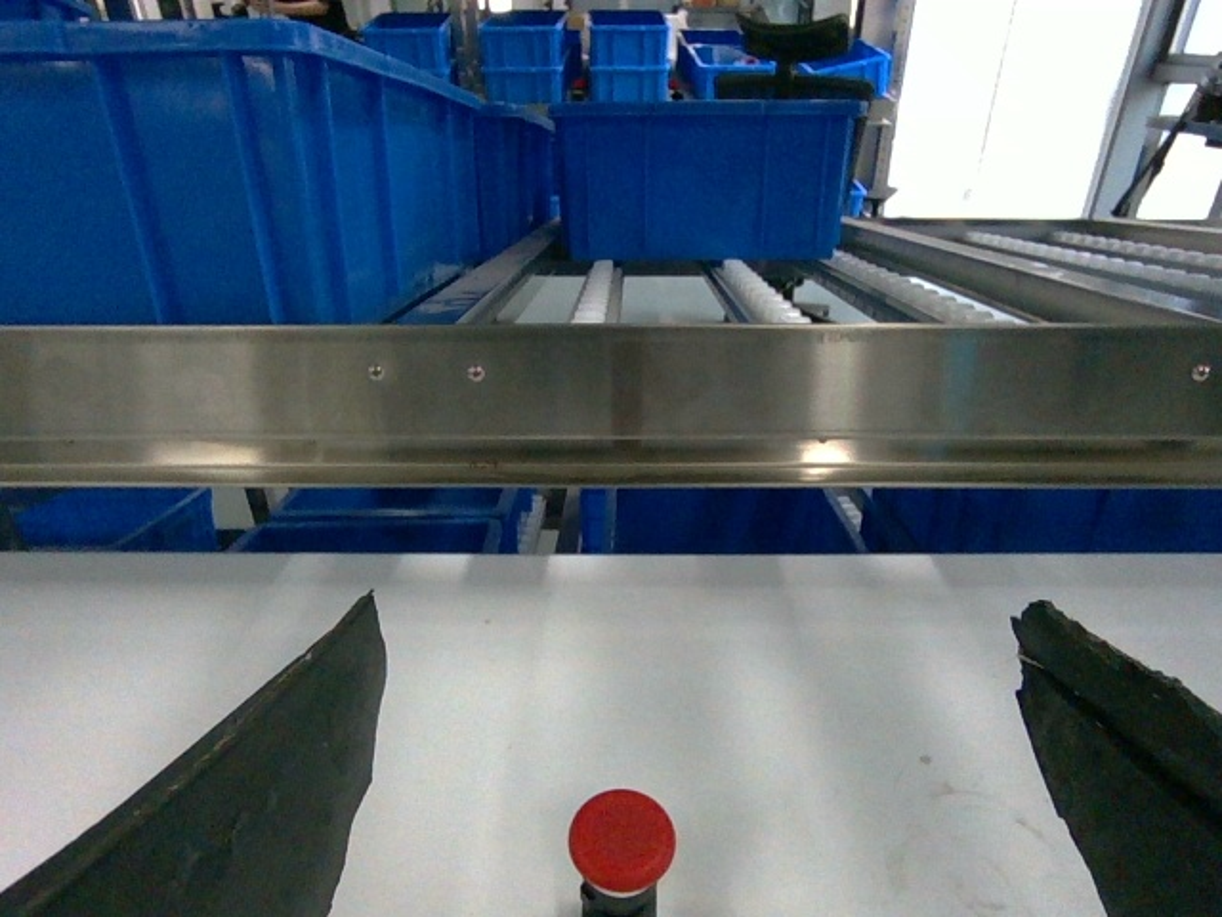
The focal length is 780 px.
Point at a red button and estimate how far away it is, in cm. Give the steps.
Pixel: (621, 841)
Opposite edges: (569, 853), (674, 853)
Size in pixels = 674 - 569 = 105 px
Actual size ≈ 3.7 cm
Depth = focal length * actual size / size in pixels = 780 * 3.7 / 105 = 27.5 cm
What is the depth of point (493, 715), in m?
0.41
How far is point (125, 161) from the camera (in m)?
0.40
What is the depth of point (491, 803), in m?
0.37
